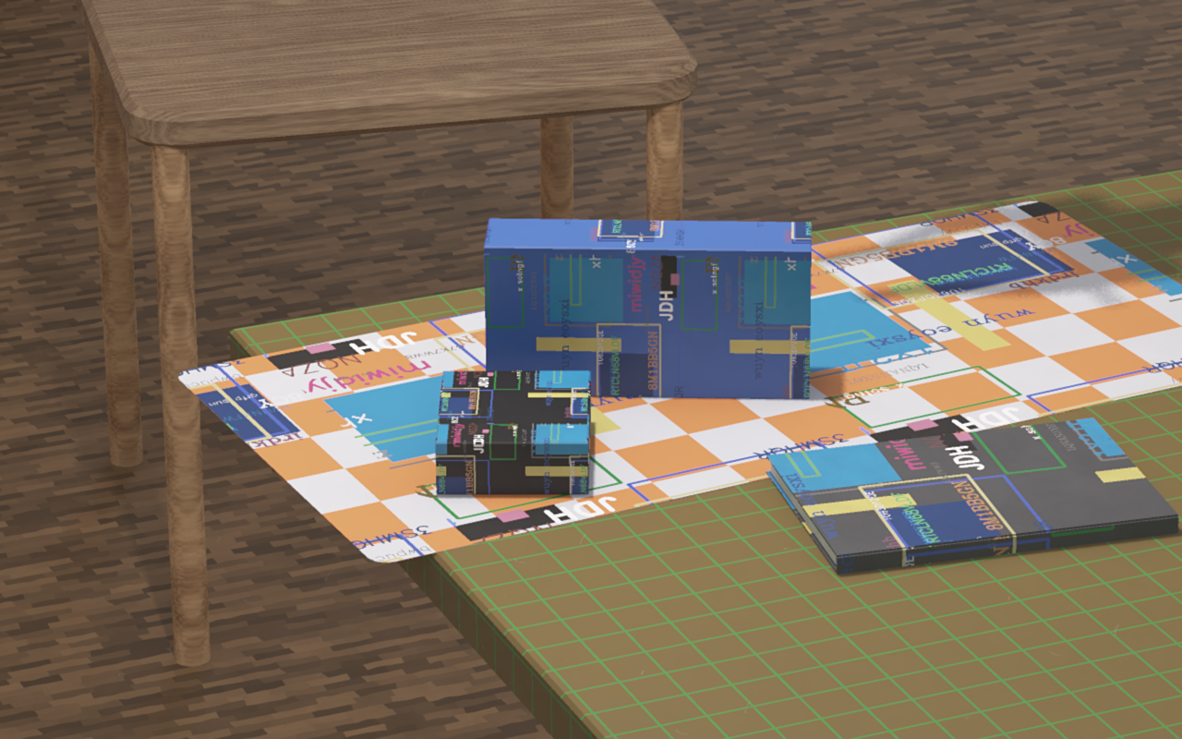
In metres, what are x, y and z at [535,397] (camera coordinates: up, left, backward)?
(-0.014, 0.028, -2.304)

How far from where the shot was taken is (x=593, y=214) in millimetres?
4403

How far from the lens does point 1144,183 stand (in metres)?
2.65

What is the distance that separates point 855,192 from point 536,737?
116.2 centimetres

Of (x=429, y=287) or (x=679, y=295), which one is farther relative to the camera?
(x=429, y=287)

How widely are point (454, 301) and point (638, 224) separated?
0.17 metres

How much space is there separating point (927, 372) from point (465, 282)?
187.1cm

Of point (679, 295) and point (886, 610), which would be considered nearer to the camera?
point (886, 610)

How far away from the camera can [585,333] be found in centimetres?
236.1

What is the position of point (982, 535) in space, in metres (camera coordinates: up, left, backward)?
(-0.080, -0.190, -2.199)

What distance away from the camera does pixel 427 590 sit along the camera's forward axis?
2.23 meters

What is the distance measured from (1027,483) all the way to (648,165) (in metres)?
1.25

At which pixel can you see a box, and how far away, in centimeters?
[513, 432], 226.5 centimeters

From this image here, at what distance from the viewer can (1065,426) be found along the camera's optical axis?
2315mm

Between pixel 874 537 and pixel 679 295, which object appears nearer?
pixel 874 537

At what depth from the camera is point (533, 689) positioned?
2106mm

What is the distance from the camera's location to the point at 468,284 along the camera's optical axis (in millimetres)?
4242

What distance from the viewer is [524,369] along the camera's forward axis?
2371 mm
